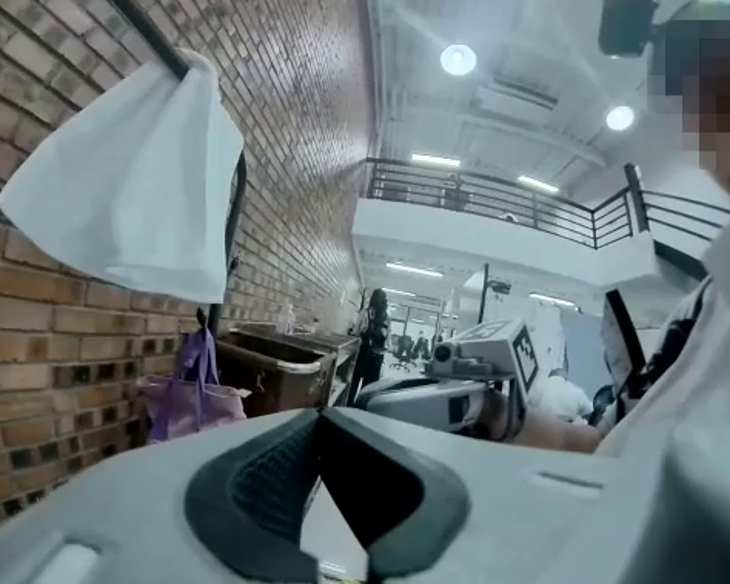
Find the distance between the cloth near (x=134, y=187) and the camera.
[1] 20 cm [2] 7 cm [3] 4 cm [4] 12 cm
1
At what distance from the camera does the surface at (x=319, y=247) appear?
[1] 287 cm [2] 195 cm
2
Which is closer: the surface at (x=347, y=239), the surface at (x=219, y=187)?
[1] the surface at (x=219, y=187) [2] the surface at (x=347, y=239)
1
depth check: the surface at (x=492, y=228) beyond the surface at (x=342, y=157)?
[1] Yes [2] No
1
What distance is the surface at (x=398, y=211) from the camera at?
[1] 749 cm [2] 350 cm
2
